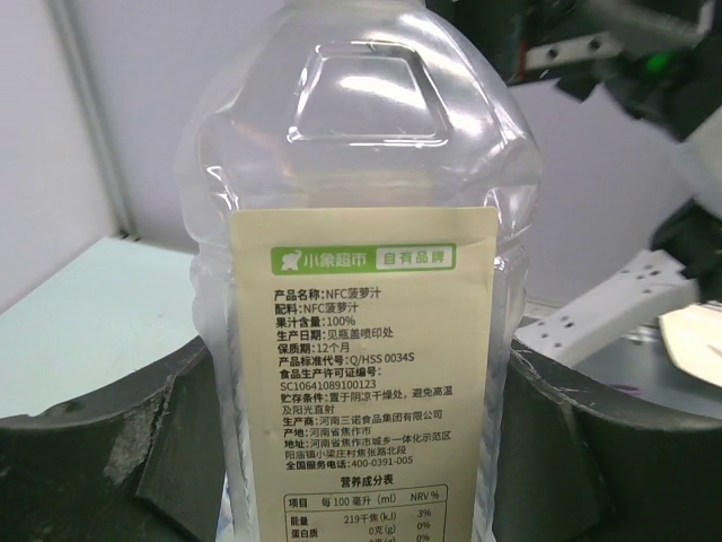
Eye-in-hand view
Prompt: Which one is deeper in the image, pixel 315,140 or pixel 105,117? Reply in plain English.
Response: Out of pixel 105,117 and pixel 315,140, the one further from the camera is pixel 105,117.

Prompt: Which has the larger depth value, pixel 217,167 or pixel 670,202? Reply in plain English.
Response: Depth comparison of pixel 217,167 and pixel 670,202: the farther is pixel 670,202.

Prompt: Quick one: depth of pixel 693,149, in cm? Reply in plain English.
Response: From the lens, pixel 693,149 is about 34.2 cm away.

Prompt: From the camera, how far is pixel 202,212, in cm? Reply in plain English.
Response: The depth of pixel 202,212 is 9.2 cm.

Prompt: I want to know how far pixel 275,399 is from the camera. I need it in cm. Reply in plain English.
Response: From where the picture was taken, pixel 275,399 is about 9.5 cm away.

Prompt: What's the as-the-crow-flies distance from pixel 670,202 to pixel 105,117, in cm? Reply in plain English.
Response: Measured point to point, pixel 670,202 and pixel 105,117 are 97.8 cm apart.

